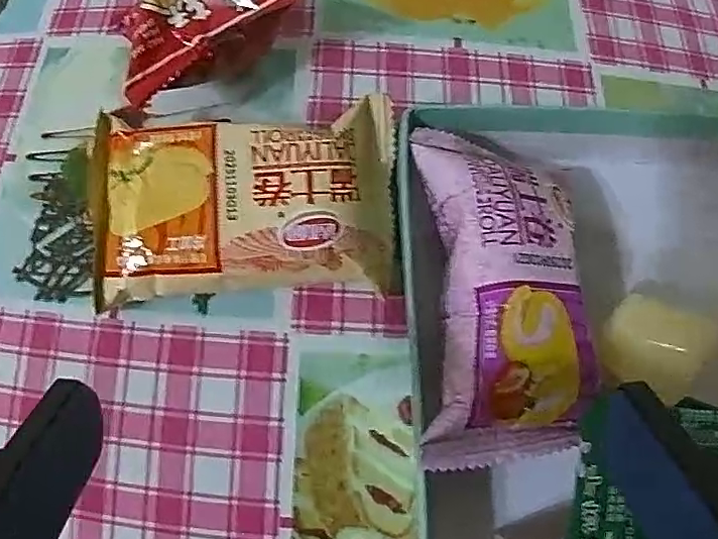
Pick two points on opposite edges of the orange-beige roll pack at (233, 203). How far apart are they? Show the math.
Physical span ≈ 9.4 cm
Edges: (95, 212), (391, 194)
Span in the image = √((391 - 95)² + (212 - 194)²) = 297 px
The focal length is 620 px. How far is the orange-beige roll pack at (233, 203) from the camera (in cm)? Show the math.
Distance = focal length · physical span / span in the image = 620 · 9.4 / 297 = 19.6 cm
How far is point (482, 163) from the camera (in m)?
0.186
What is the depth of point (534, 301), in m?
0.161
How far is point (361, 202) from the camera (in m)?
0.187
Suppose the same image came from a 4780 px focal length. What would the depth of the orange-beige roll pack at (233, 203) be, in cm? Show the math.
Distance = focal length · physical span / span in the image = 4780 · 9.4 / 297 = 151.3 cm
